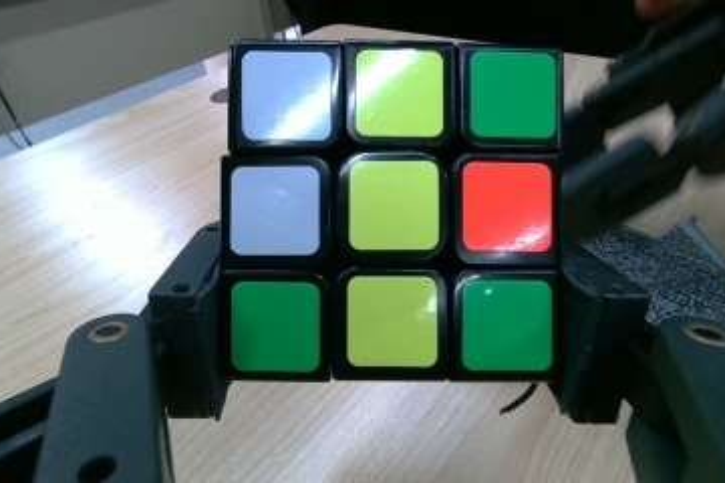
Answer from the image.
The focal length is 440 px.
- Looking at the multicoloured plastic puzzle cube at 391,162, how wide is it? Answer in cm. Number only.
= 6.1
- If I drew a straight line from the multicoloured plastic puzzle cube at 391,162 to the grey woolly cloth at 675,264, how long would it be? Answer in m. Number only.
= 0.213
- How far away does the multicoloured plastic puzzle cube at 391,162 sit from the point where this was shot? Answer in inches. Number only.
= 3.0
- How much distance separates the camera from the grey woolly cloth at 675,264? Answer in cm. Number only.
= 21.5
